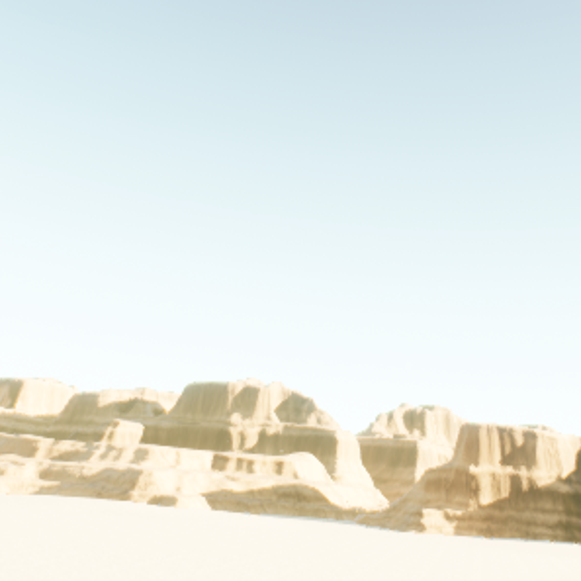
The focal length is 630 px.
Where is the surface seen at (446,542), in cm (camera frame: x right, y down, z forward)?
(1861, 2828, 7418)

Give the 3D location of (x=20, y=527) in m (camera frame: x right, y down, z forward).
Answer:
(-20.32, 17.99, 55.27)

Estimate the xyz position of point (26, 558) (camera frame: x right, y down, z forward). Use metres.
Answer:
(-13.63, 14.02, 38.15)

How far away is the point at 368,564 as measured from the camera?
1883 inches

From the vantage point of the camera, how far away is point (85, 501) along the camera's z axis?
84.6 m

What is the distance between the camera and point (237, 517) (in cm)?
8470

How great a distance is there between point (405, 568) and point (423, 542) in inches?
1079

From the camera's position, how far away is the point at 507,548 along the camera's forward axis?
236ft

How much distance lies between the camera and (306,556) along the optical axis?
164 ft

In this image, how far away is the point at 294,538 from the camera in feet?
213

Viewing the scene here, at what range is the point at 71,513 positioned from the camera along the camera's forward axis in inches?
2936

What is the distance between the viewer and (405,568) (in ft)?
155

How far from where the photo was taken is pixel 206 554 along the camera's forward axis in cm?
4629
